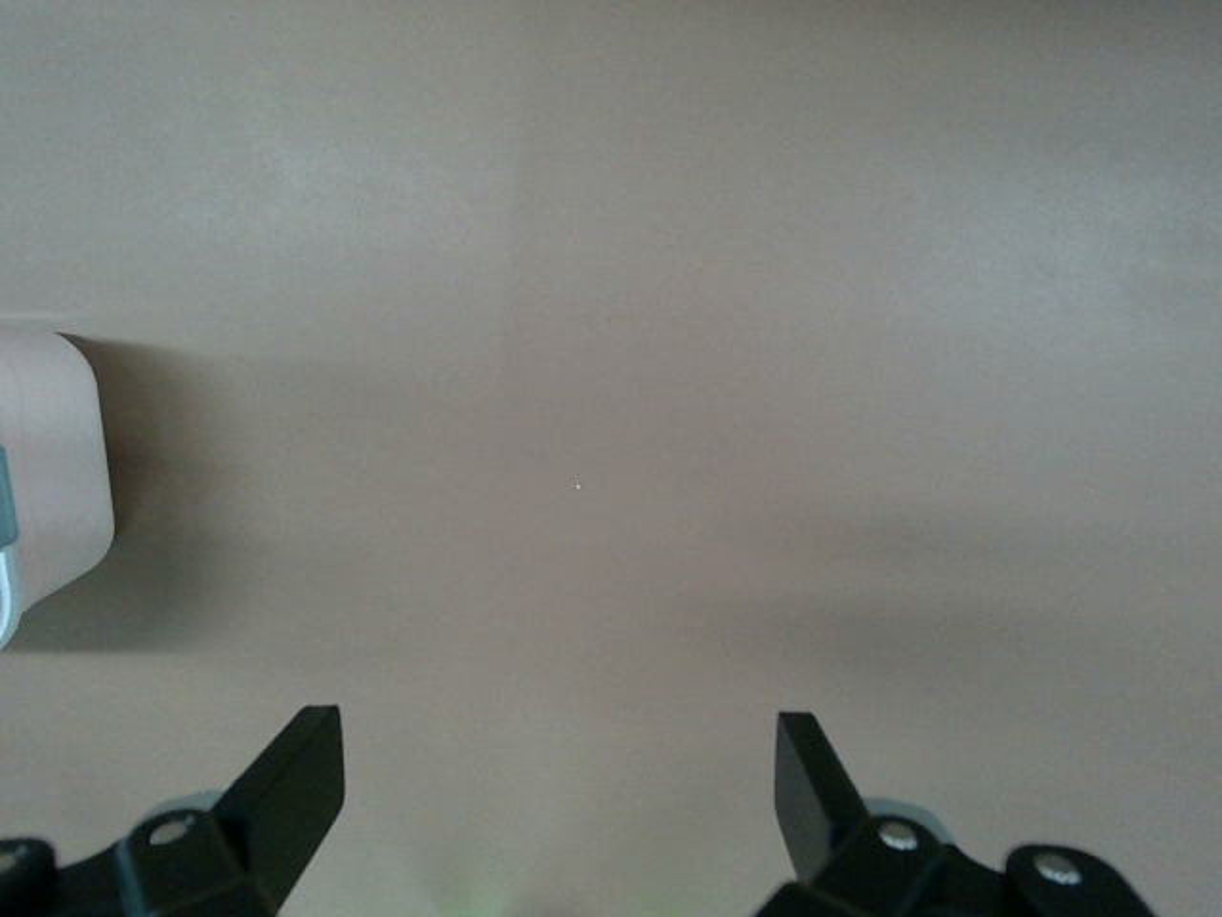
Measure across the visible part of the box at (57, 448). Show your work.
True size ≈ 18.9 cm
Edges: (57, 335), (57, 591)
Size in the image = 591 - 335 = 256 px
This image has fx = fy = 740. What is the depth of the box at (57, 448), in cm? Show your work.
Distance = focal length * true size / size in the image = 740 * 18.9 / 256 = 54.6 cm
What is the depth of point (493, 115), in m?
0.536
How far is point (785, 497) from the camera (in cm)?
59.0
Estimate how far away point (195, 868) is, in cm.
9.9
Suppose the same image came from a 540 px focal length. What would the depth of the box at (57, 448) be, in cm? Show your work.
Distance = focal length * true size / size in the image = 540 * 18.9 / 256 = 39.9 cm
